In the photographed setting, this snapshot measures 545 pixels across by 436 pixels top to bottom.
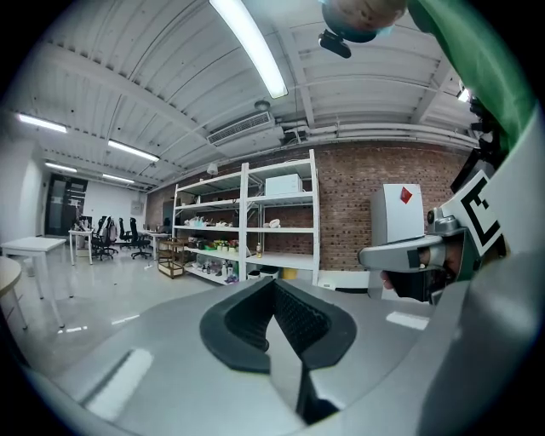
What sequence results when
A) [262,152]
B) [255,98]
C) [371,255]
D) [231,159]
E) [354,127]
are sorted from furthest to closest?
[231,159]
[262,152]
[354,127]
[255,98]
[371,255]

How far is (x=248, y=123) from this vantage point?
1747 millimetres

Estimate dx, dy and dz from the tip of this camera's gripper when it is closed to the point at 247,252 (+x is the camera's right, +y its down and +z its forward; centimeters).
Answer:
(-34.7, 46.2, 166.5)

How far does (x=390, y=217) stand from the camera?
111.9 centimetres

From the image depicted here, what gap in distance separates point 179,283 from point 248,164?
7.609ft

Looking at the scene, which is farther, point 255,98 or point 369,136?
point 369,136

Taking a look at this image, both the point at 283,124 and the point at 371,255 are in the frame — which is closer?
the point at 371,255

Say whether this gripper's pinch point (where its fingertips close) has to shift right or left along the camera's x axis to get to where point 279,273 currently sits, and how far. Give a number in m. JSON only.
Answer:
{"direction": "right", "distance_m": 0.117}

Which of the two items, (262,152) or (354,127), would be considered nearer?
(354,127)

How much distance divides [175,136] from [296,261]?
3.251 meters

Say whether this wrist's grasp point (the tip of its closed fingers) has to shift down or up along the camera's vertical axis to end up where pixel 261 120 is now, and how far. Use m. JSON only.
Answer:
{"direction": "up", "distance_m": 1.522}

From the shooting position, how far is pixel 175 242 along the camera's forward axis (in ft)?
7.697

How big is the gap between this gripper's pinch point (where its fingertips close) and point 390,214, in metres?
1.660

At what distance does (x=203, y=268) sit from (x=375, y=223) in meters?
2.884

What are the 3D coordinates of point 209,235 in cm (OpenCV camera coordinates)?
(-139.6, 43.6, 274.9)

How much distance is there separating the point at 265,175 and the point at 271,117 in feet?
3.005

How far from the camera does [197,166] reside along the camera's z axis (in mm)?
3477

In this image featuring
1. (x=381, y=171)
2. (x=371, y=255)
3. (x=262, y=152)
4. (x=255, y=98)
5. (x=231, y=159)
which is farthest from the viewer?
(x=231, y=159)

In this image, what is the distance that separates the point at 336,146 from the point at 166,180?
18.356 ft

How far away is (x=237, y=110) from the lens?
1694 millimetres

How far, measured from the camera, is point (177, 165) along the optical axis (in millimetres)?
3291

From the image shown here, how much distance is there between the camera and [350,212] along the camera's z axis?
1824mm

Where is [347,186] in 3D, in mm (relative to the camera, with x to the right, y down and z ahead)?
(1221, -476, 1866)

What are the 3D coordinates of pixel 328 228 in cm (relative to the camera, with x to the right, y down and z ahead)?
(90.6, 19.5, 193.2)

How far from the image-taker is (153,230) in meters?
4.137

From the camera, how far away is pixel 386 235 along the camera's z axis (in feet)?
3.761

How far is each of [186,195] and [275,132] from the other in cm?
255.1
